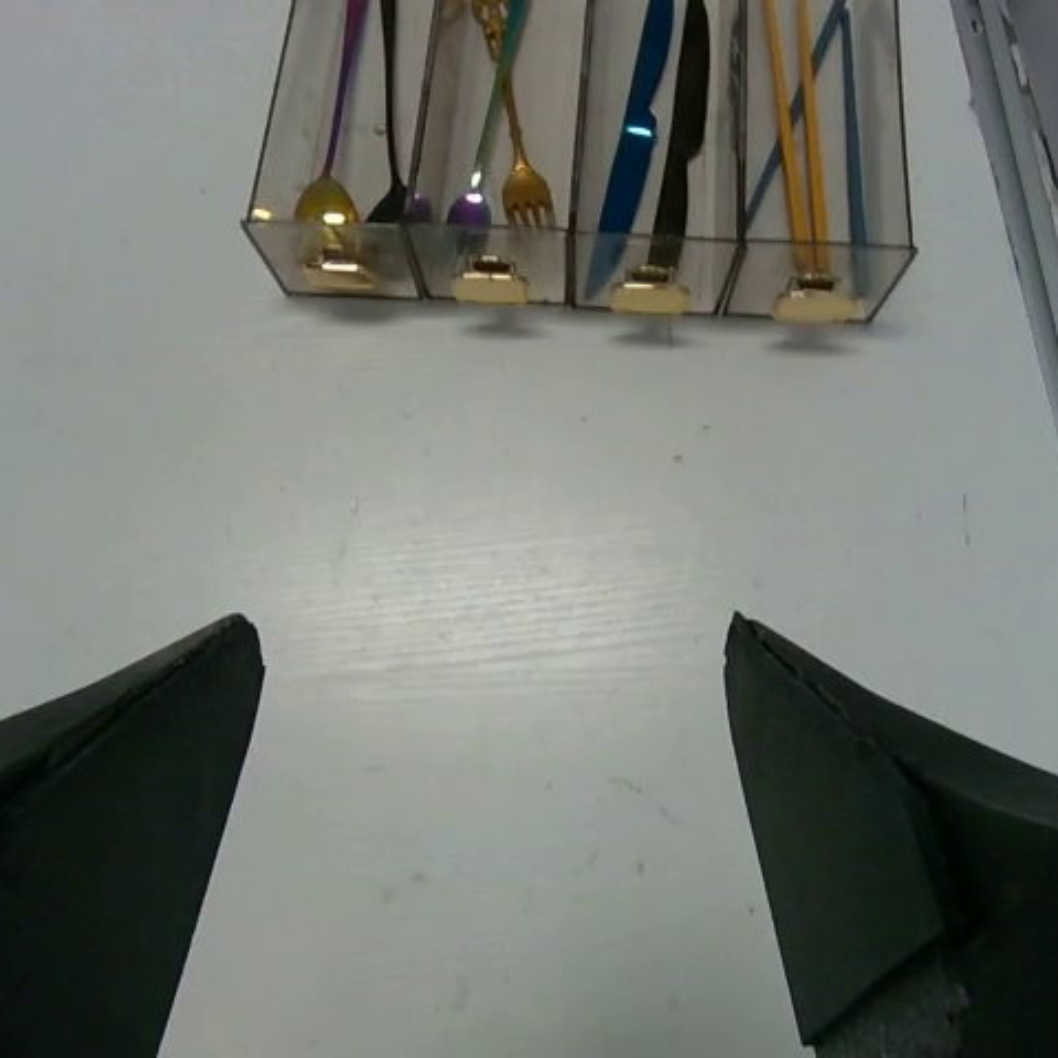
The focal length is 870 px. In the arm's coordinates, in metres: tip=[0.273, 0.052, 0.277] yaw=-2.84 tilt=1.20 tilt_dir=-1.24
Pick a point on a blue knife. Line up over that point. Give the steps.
Blue knife: at (642, 131)
Where the gripper would land: (554, 751)
Error right in the picture ≈ 0.052 m
Error up in the picture ≈ 0.340 m
Picture right, in the arm's axes = (cos(yaw), sin(yaw)) = (cos(-2.84), sin(-2.84)) = (-0.955, -0.297)
Picture up, in the arm's axes = (-sin(yaw), cos(yaw)) = (0.297, -0.955)
Move = error right · picture right + error up · picture up = 0.052 · (-0.955, -0.297) + 0.340 · (0.297, -0.955) = (0.051, -0.340) m
Target = tip + move = (0.273, 0.052) + (0.051, -0.340) = (0.324, -0.288) m
Length of the move = √(0.051² + (-0.340)²) = 0.344 m
Lined up already (within 0.02 m)? 0.344 ≥ 0.02, so no
